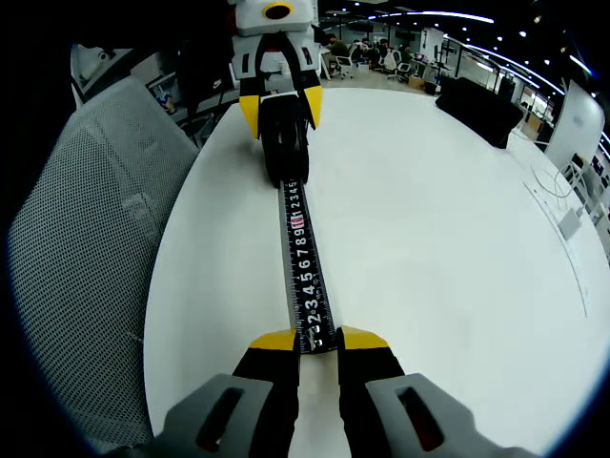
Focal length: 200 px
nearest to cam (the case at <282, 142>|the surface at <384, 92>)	case at <282, 142>
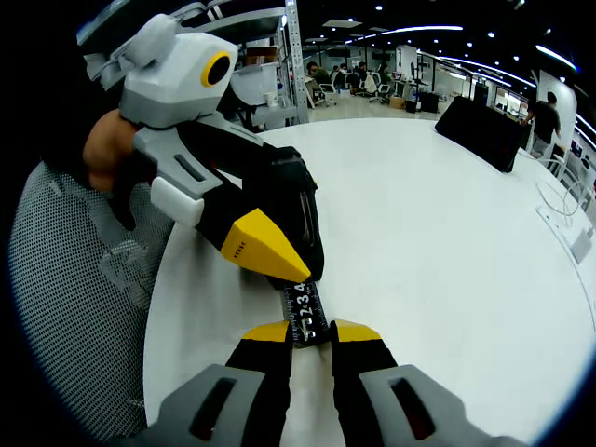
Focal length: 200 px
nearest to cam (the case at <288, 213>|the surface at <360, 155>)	case at <288, 213>
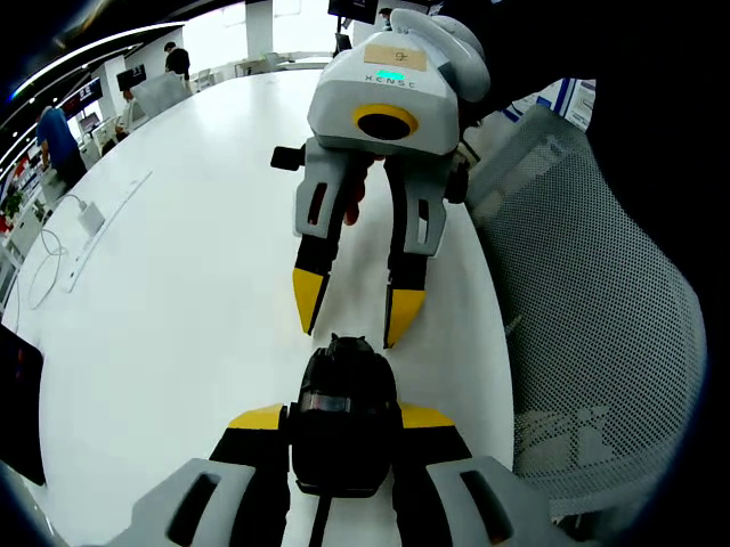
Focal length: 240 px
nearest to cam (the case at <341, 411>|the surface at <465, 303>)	case at <341, 411>
